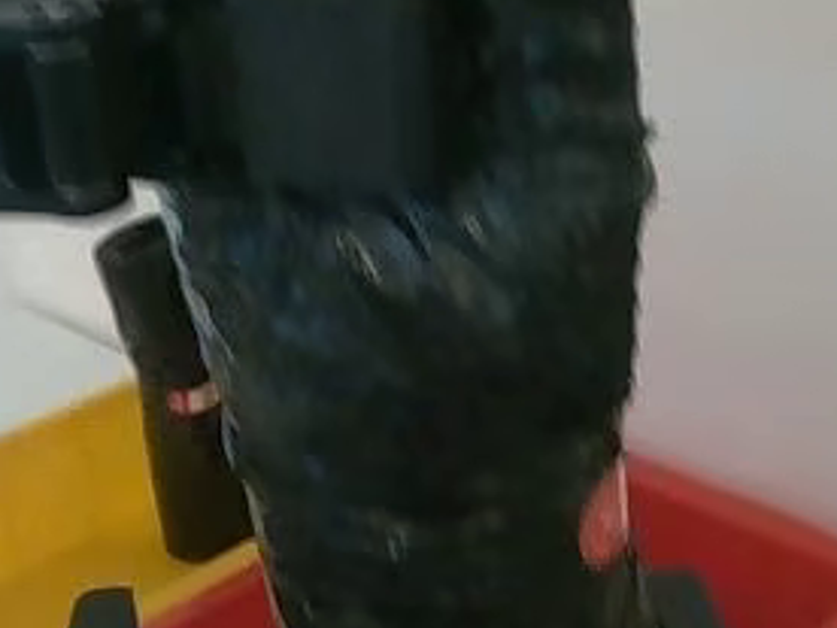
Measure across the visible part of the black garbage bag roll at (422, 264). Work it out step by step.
Physical size ≈ 4.8 cm
Edges: (188, 287), (635, 244)
Apparent size = √((635 - 188)² + (287 - 244)²) = 449 px
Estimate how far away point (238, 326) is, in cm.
12.8
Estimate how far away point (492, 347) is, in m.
0.117
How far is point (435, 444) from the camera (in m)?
0.125
